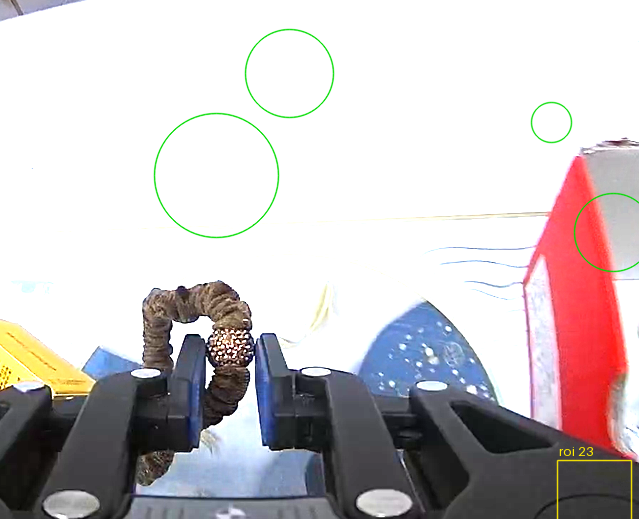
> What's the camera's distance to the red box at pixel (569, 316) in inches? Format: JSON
{"result_in": 8.2}
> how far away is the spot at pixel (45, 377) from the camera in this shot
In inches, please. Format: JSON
{"result_in": 6.5}
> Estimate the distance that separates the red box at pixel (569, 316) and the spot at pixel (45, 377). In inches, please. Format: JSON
{"result_in": 8.1}
